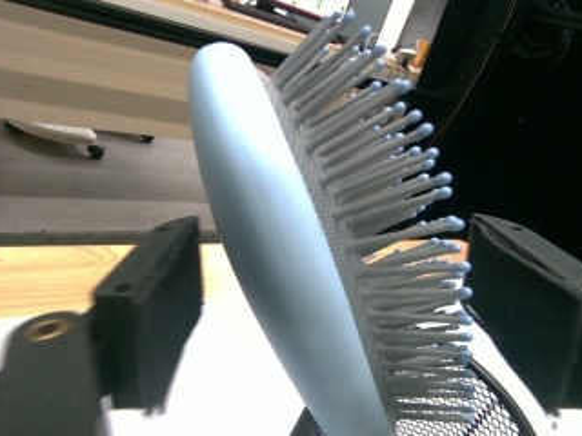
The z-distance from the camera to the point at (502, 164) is 134 cm.
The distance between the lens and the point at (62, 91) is 110 cm.
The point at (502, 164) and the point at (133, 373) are 150 cm apart.
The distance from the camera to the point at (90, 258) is 32 cm.
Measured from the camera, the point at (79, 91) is 111 cm away.
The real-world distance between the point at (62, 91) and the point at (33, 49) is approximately 12 cm.
